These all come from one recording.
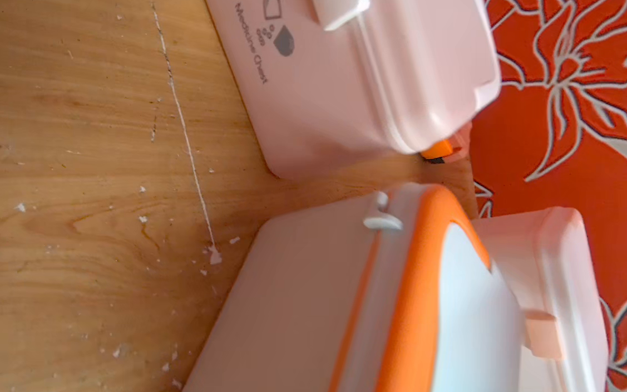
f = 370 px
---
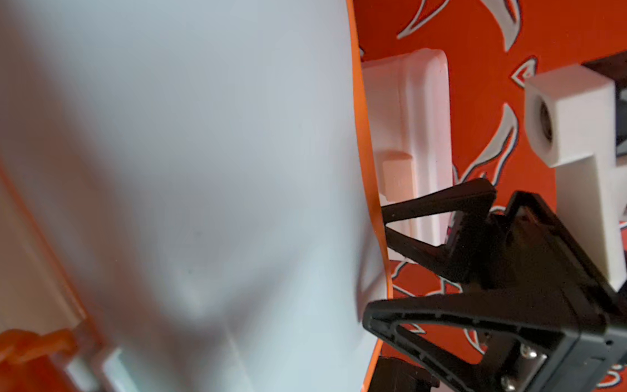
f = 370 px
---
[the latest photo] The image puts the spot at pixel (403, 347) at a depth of 18.7 cm.
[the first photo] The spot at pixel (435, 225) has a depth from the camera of 20.4 cm.
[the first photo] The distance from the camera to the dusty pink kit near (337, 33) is 23.4 cm.
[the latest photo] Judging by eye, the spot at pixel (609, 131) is 14.7 cm from the camera.
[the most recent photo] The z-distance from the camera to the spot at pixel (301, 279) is 13.1 cm.
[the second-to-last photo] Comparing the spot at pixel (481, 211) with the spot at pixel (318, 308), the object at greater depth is the spot at pixel (481, 211).
